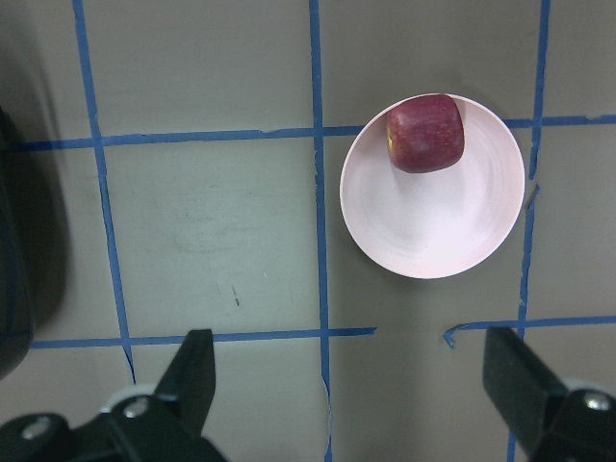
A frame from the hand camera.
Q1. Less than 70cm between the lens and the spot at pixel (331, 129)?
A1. yes

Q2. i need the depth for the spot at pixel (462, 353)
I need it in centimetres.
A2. That's 54.9cm.

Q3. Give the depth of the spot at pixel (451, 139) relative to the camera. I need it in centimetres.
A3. 41.4cm.

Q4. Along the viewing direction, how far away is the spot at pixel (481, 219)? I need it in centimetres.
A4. 50.0cm from the camera.

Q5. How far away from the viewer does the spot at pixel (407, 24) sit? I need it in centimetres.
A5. It's 46.1cm away.

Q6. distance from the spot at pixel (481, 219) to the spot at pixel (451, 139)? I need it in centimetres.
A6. ~12.7cm

